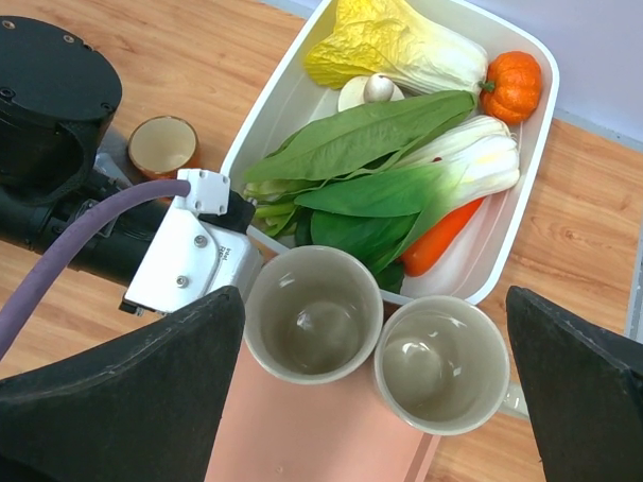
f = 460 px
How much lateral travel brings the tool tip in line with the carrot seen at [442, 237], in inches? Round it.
right: 3 inches
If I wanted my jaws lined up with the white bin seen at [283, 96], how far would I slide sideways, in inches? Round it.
left: 4 inches
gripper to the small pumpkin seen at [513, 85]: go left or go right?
right
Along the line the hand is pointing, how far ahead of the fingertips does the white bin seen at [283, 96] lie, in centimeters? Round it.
34 centimeters
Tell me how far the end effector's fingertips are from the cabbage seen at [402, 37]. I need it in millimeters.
408 millimeters
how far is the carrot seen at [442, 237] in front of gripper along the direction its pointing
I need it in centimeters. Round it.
22 centimeters
